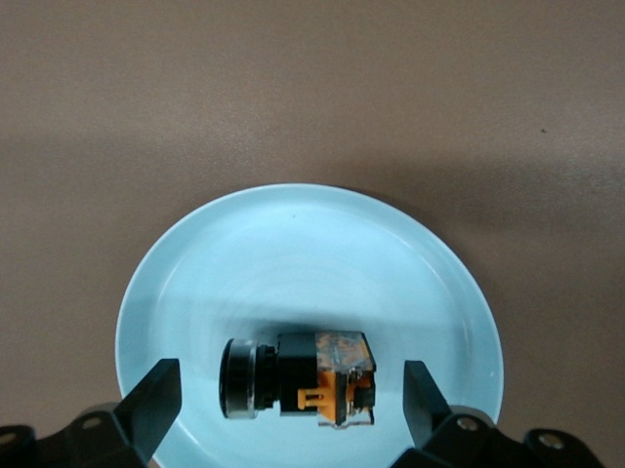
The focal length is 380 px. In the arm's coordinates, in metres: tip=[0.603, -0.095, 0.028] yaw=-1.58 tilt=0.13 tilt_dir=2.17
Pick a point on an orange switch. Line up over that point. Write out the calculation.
Orange switch: at (297, 378)
Where the gripper would land: (291, 381)
Error right in the image ≈ 0.003 m
Error up in the image ≈ 0.003 m
Image right, in the arm's axes = (cos(yaw), sin(yaw)) = (cos(-1.58), sin(-1.58)) = (-0.009, -1.000)
Image up, in the arm's axes = (-sin(yaw), cos(yaw)) = (1.000, -0.009)
Move = error right × image right + error up × image up = 0.003 × (-0.009, -1.000) + 0.003 × (1.000, -0.009) = (0.003, -0.003) m
New position = tip + move = (0.603, -0.095) + (0.003, -0.003) = (0.606, -0.098) m
Length of the move = √(0.003² + (-0.003)²) = 0.004 m
Lined up before the move (within 0.02 m)? 0.004 < 0.02, so yes
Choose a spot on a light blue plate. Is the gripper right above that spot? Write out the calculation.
Light blue plate: at (293, 253)
Where the gripper would land: (291, 381)
Error right in the image ≈ -0.002 m
Error up in the image ≈ 0.051 m
Image right, in the arm's axes = (cos(yaw), sin(yaw)) = (cos(-1.58), sin(-1.58)) = (-0.009, -1.000)
Image up, in the arm's axes = (-sin(yaw), cos(yaw)) = (1.000, -0.009)
Move = error right × image right + error up × image up = -0.002 × (-0.009, -1.000) + 0.051 × (1.000, -0.009) = (0.051, 0.002) m
New position = tip + move = (0.603, -0.095) + (0.051, 0.002) = (0.654, -0.093) m
Length of the move = √(0.051² + 0.002²) = 0.051 m
Lined up (within 0.02 m)? 0.051 ≥ 0.02, so no
